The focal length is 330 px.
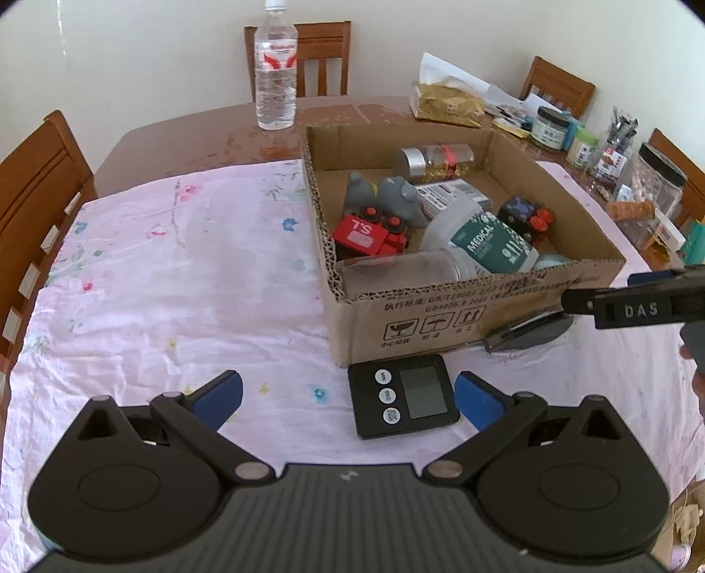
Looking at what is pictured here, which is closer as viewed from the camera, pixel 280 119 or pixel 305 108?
pixel 280 119

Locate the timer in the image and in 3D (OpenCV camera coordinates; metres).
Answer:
(403, 395), at (0.035, 0.063, 0.203)

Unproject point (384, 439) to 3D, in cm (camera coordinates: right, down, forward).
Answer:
(2.2, 8.8, 19.0)

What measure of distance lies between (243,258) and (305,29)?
1.074 metres

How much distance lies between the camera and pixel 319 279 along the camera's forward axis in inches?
10.53

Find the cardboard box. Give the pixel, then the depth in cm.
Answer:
[441, 318], 19.1 cm

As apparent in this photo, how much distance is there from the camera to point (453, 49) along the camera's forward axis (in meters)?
1.041

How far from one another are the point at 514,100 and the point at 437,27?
43.9 cm

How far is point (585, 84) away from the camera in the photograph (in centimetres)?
83.3

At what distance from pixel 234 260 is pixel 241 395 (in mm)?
167

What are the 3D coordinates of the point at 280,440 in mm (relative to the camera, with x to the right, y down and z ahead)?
(-42, 89, 186)

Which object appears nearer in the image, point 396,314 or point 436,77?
point 396,314

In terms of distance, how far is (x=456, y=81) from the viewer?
0.459 meters

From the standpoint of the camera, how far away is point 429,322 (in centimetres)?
19.2

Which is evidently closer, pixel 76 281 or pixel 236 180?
pixel 76 281

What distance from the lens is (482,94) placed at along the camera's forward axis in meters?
0.463

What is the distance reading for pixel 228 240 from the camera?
29.0 cm

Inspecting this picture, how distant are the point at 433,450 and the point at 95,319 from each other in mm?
288

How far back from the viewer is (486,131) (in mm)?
349
